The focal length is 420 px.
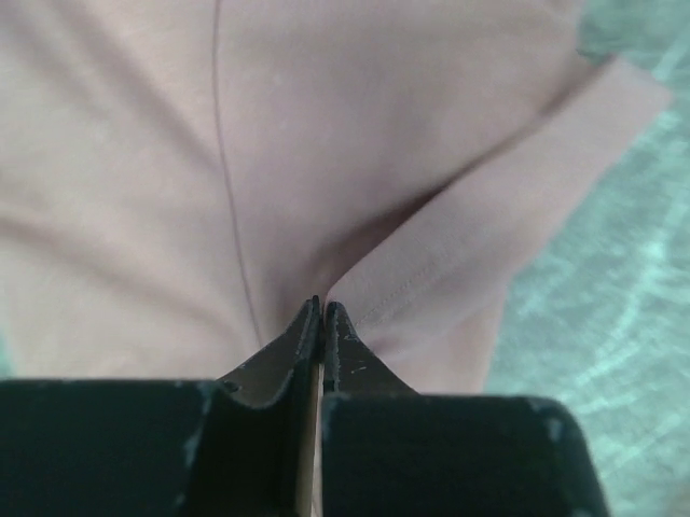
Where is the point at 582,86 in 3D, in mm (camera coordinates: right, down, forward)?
(93, -68, 162)

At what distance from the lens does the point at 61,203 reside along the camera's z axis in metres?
0.14

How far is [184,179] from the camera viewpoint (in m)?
0.14

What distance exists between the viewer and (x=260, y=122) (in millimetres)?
142

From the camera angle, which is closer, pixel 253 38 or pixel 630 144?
pixel 253 38

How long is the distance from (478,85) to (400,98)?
3.0cm

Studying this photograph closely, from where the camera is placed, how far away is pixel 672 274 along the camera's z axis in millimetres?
222

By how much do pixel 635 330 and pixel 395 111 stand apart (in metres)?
0.20

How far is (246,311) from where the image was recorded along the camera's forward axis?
17.0 centimetres

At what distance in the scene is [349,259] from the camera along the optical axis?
0.17 metres

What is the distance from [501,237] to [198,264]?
124 mm

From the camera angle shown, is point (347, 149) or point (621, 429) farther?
point (621, 429)

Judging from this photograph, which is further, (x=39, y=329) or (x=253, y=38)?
(x=39, y=329)

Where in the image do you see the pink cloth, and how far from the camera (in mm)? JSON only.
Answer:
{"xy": [323, 129], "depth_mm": 148}

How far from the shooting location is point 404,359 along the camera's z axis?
197mm

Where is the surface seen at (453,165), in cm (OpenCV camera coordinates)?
(4.3, -3.8, 16.6)

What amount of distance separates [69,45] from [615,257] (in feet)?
0.78

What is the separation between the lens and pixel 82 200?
14.0 cm
